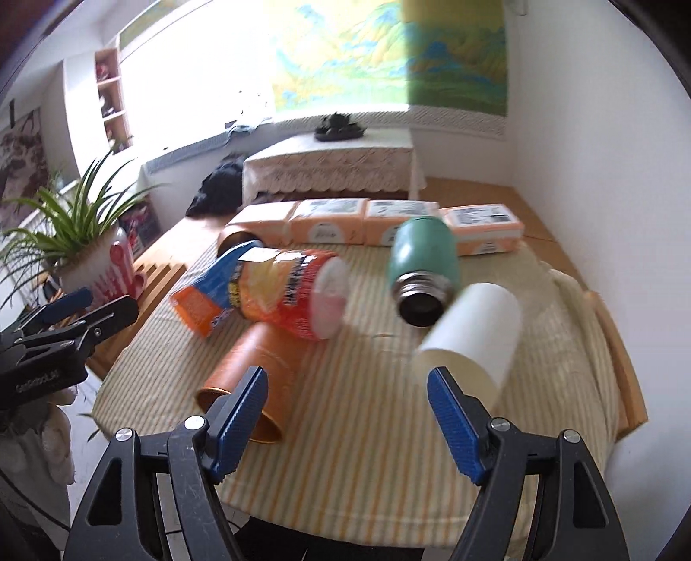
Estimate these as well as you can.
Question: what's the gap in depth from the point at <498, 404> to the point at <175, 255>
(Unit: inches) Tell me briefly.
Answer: Around 34.9 inches, I think.

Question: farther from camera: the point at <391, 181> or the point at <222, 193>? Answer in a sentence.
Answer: The point at <222, 193> is further.

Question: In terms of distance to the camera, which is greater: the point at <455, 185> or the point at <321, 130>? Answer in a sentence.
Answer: The farther one is the point at <455, 185>.

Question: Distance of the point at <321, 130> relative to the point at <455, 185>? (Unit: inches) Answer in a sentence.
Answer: The distance is about 34.6 inches.

